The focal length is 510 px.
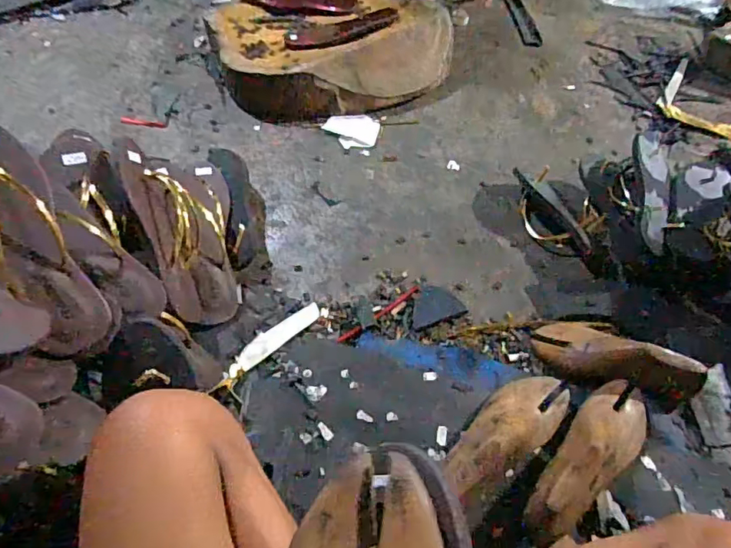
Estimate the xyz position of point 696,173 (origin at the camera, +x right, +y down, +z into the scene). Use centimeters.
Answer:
(55.6, -17.0, 80.9)

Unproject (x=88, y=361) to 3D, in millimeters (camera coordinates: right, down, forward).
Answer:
(-272, 86, 540)

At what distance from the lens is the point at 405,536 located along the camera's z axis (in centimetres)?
21.5

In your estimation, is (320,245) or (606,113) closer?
(320,245)

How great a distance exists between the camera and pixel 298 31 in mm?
1049

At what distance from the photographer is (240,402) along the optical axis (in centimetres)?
67.9

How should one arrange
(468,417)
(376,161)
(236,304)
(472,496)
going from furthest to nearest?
(376,161), (236,304), (468,417), (472,496)

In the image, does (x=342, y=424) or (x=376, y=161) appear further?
(x=376, y=161)

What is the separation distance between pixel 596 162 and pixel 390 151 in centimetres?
36.6

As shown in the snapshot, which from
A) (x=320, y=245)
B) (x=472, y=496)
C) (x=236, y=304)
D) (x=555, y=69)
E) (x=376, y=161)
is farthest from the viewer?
(x=555, y=69)

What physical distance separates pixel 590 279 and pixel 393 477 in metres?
0.653

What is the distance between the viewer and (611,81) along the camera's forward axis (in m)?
1.047

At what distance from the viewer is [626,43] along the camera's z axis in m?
1.122

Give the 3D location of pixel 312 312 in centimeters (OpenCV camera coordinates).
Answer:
(-7.6, 5.7, 77.4)

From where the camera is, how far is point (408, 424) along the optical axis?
66.1 centimetres

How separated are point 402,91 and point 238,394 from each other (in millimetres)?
645

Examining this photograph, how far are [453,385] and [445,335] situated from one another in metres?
0.086

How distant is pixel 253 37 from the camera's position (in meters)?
1.038

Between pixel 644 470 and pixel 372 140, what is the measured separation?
27.27 inches

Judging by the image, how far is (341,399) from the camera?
2.235ft

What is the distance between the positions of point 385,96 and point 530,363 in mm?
581

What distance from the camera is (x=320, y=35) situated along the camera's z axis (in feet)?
3.396

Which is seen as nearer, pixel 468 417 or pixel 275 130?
pixel 468 417
